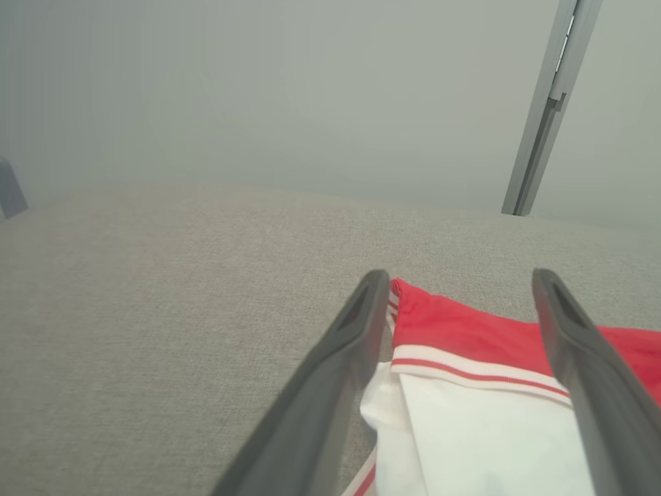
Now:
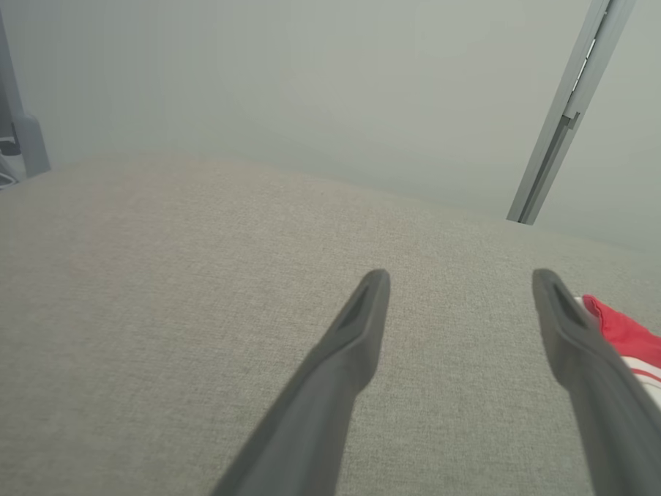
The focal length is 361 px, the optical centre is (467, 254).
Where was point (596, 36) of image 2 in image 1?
[574, 11]
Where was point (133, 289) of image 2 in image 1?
[96, 341]
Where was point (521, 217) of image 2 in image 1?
[516, 208]
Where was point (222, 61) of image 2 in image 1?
[189, 79]
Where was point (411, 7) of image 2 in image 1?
[377, 1]
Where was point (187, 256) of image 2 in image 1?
[155, 296]
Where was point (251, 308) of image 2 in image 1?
[226, 348]
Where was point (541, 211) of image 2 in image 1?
[536, 198]
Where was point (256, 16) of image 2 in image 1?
[217, 29]
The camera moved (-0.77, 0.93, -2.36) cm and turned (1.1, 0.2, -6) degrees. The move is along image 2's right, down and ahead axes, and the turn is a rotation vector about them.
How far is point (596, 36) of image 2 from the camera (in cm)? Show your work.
Same point in image 1: (574, 11)
Lens distortion: small
With the camera's turn undone = (574, 11) rotated by (-1.1, -0.2, 6) degrees = (595, 33)
Shift in y = 33 − 36 = -3 px, too small to triangulate
Depth by eye ≈ 65.2 cm
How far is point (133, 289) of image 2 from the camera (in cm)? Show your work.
Same point in image 1: (96, 341)
Lens distortion: too large to triangulate
Depth by eye ≈ 21.7 cm
